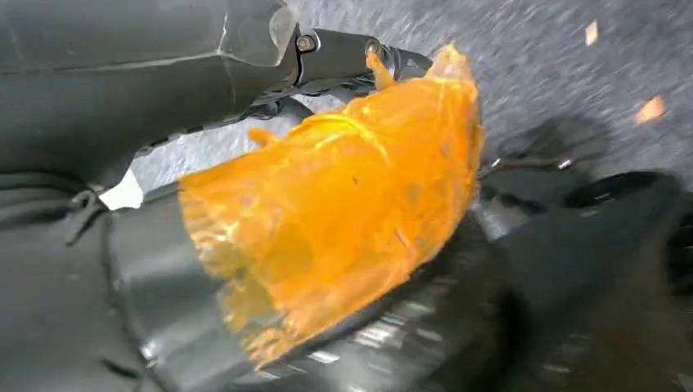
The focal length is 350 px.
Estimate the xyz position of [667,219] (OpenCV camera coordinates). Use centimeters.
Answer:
(13.2, 0.9, 14.5)

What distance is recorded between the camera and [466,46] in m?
0.532

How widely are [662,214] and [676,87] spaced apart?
415mm

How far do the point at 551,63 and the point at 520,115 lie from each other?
8.0cm

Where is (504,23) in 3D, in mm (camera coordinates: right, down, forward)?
(218, -251, 498)

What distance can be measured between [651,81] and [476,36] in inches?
9.11

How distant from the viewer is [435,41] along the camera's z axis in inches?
21.65

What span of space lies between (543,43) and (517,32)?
0.129 ft

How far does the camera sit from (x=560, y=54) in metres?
0.478

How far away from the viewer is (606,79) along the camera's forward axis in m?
0.461

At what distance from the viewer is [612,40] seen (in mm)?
445

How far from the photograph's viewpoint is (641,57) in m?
0.437

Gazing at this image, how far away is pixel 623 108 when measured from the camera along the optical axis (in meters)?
0.463

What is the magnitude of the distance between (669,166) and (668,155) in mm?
15

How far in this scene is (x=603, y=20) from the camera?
0.443 m

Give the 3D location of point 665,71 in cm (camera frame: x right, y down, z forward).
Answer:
(38.8, -15.7, 43.0)

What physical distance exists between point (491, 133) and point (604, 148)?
153mm

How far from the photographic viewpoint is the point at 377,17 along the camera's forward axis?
58.4 cm
